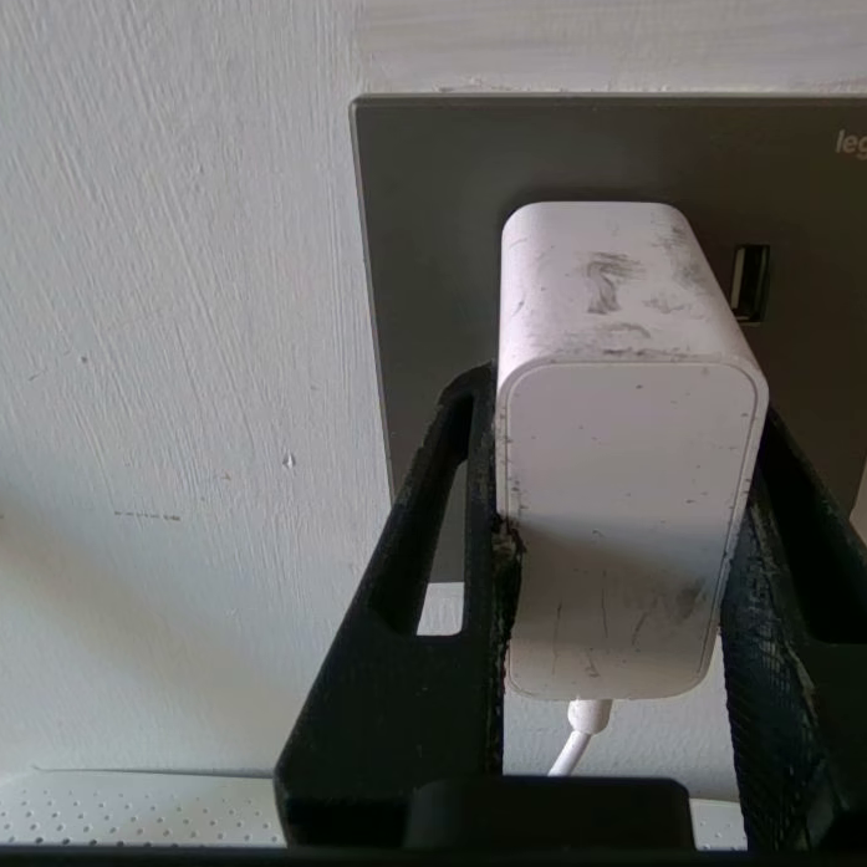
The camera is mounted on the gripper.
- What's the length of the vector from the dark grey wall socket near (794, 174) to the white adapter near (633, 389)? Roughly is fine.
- About 5 centimetres
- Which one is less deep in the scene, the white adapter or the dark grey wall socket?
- The white adapter
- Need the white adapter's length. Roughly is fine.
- About 7 centimetres
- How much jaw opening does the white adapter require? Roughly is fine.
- About 3 centimetres
